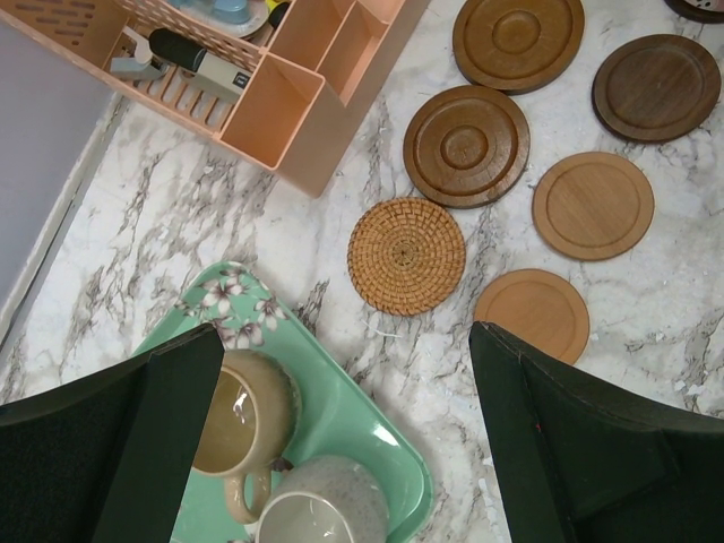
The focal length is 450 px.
Query: Planning a pinch grasp on the woven coaster at 405,257: how wide is it? In cm, please. Return JSON.
Result: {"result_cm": 10.6}
Query: Estimate depth: the tan cup at 263,410. In cm, please. Return JSON.
Result: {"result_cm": 33.1}
Query: Tell me the distance from the viewpoint to the tray at 341,423. In cm, please. Return JSON.
Result: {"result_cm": 40.0}
